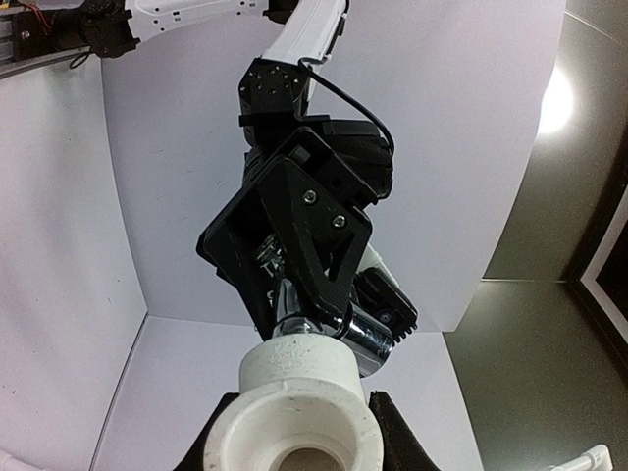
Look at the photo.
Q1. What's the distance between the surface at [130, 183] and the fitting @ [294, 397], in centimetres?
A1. About 76.3 centimetres.

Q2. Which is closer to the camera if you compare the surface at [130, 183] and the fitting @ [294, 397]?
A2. The fitting @ [294, 397].

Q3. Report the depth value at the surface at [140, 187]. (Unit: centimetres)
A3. About 70.9 centimetres.

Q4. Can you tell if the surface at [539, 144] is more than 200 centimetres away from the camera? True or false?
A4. False.

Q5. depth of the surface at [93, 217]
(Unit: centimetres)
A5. About 59.4 centimetres.

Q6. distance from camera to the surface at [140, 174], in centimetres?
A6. About 69.0 centimetres.

